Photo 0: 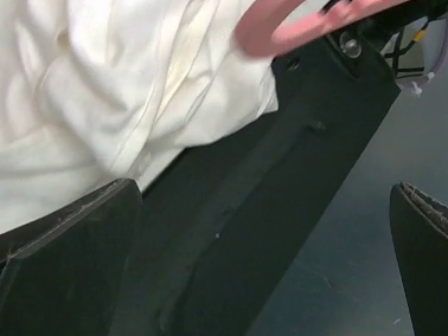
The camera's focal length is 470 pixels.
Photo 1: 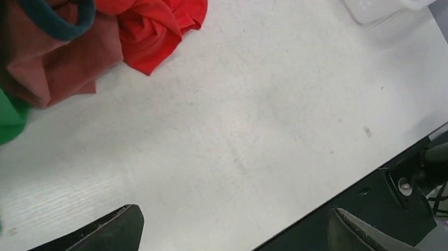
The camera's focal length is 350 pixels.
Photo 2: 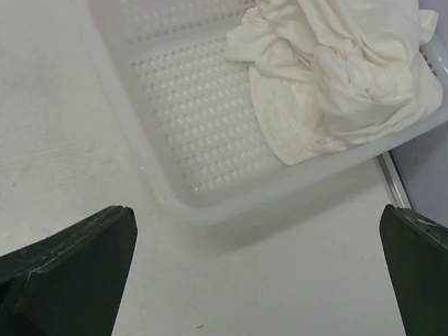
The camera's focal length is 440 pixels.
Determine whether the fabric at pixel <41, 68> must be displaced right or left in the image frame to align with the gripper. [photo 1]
right
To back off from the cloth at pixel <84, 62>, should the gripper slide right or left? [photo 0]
right
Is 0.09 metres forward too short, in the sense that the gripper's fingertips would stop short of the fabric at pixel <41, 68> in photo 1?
Yes
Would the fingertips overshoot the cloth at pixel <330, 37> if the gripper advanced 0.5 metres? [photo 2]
Yes
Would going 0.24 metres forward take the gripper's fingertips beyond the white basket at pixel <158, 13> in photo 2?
No
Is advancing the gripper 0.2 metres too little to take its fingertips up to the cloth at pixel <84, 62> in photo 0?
No
